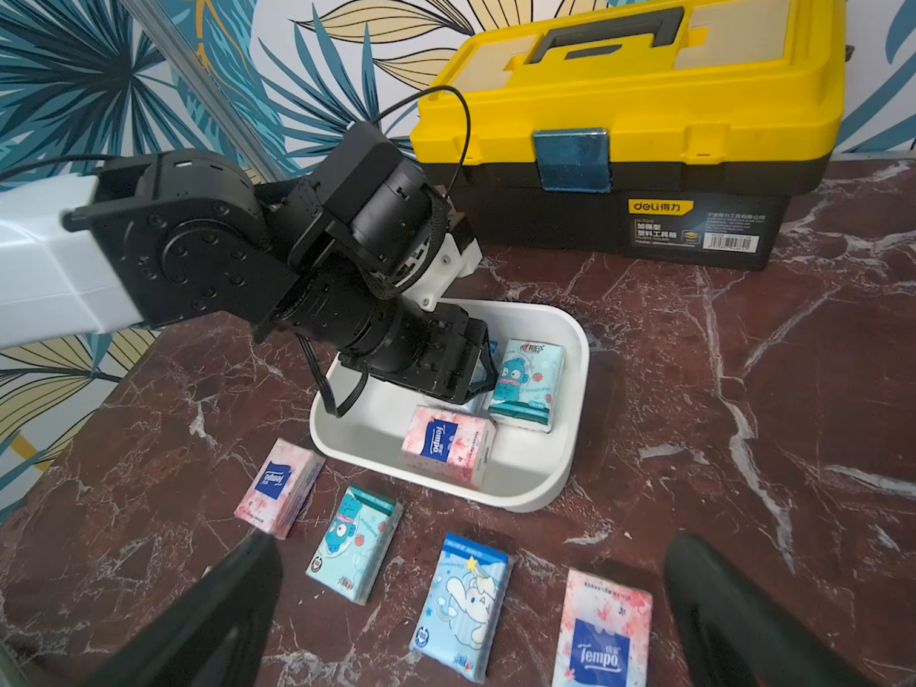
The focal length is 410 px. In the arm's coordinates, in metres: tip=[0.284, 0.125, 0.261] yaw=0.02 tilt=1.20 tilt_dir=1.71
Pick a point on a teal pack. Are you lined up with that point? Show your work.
Teal pack: at (523, 382)
Spot straight below the gripper: (576, 649)
Error right in the picture: about -0.016 m
Error up in the picture: about 0.179 m
Picture right, in the arm's axes = (cos(yaw), sin(yaw)) = (cos(0.02), sin(0.02)) = (1.000, 0.020)
Picture up, in the arm's axes = (-sin(yaw), cos(yaw)) = (-0.020, 1.000)
Move = error right * picture right + error up * picture up = -0.016 * (1.000, 0.020) + 0.179 * (-0.020, 1.000) = (-0.020, 0.179) m
Target = tip + move = (0.284, 0.125) + (-0.020, 0.179) = (0.264, 0.304) m
Length of the move = sqrt((-0.020)^2 + 0.179^2) = 0.180 m
Lined up (within 0.02 m)? 0.180 >= 0.02, so no
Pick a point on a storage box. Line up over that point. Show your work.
Storage box: at (526, 497)
Spot straight below the gripper: (576, 649)
Error right in the picture: about -0.018 m
Error up in the picture: about 0.074 m
Picture right, in the arm's axes = (cos(yaw), sin(yaw)) = (cos(0.02), sin(0.02)) = (1.000, 0.020)
Picture up, in the arm's axes = (-sin(yaw), cos(yaw)) = (-0.020, 1.000)
Move = error right * picture right + error up * picture up = -0.018 * (1.000, 0.020) + 0.074 * (-0.020, 1.000) = (-0.019, 0.074) m
Target = tip + move = (0.284, 0.125) + (-0.019, 0.074) = (0.265, 0.199) m
Length of the move = sqrt((-0.019)^2 + 0.074^2) = 0.076 m
Lined up before moving (within 0.02 m)? 0.076 >= 0.02, so no
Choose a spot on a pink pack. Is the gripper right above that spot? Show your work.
Pink pack: at (448, 446)
Spot straight below the gripper: (576, 649)
Error right in the picture: about -0.088 m
Error up in the picture: about 0.134 m
Picture right, in the arm's axes = (cos(yaw), sin(yaw)) = (cos(0.02), sin(0.02)) = (1.000, 0.020)
Picture up, in the arm's axes = (-sin(yaw), cos(yaw)) = (-0.020, 1.000)
Move = error right * picture right + error up * picture up = -0.088 * (1.000, 0.020) + 0.134 * (-0.020, 1.000) = (-0.091, 0.132) m
Target = tip + move = (0.284, 0.125) + (-0.091, 0.132) = (0.193, 0.257) m
Length of the move = sqrt((-0.091)^2 + 0.132^2) = 0.160 m
Lined up (within 0.02 m)? 0.160 >= 0.02, so no
